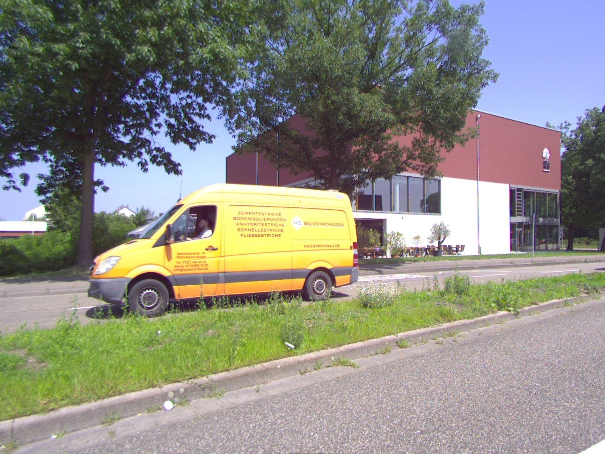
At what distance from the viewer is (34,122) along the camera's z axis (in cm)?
1301

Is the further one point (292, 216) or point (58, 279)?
point (58, 279)

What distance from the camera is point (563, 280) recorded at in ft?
29.5

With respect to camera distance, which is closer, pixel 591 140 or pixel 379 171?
pixel 379 171

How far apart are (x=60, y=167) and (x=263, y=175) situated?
102 feet

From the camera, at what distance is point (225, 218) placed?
7839 millimetres

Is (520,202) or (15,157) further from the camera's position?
(520,202)

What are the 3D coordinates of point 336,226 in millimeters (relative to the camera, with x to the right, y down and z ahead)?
(833, -14, 8984)

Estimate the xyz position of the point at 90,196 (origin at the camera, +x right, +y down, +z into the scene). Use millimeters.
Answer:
(-8472, -1169, 15135)

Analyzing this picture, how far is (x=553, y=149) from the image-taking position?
45257 mm

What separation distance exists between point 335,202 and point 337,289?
2.50m

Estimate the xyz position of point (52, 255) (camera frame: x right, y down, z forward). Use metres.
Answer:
(-13.65, 1.49, 20.66)

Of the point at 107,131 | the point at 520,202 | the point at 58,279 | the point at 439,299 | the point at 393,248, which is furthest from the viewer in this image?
the point at 520,202

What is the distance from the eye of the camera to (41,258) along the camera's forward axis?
20.6 meters

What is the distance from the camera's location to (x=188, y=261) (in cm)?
729

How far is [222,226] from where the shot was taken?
7.39 m

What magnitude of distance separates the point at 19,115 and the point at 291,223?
10.3 metres

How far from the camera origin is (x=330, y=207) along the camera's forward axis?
9021 millimetres

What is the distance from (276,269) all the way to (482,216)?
36106 mm

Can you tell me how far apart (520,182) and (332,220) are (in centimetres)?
4109

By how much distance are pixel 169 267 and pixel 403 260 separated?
53.4 feet

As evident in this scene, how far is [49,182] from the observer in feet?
52.4

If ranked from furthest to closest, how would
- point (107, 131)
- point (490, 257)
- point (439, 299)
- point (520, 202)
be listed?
1. point (520, 202)
2. point (490, 257)
3. point (107, 131)
4. point (439, 299)
